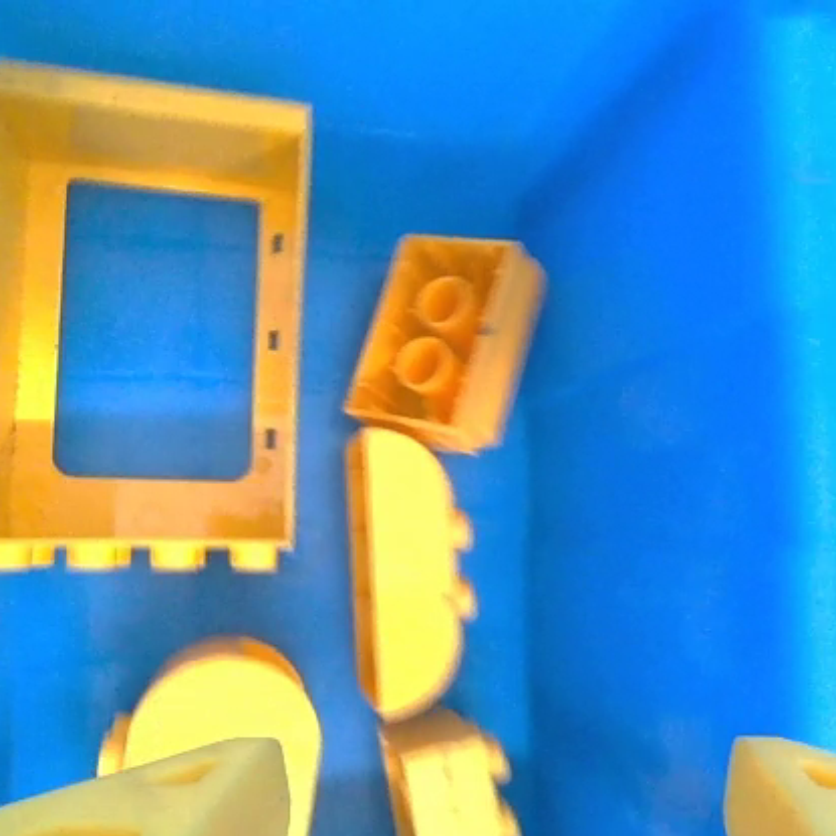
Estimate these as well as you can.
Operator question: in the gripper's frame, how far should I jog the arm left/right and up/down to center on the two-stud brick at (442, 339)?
Left by 1.5 centimeters, up by 2.1 centimeters
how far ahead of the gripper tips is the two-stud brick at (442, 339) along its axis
11.7 centimeters
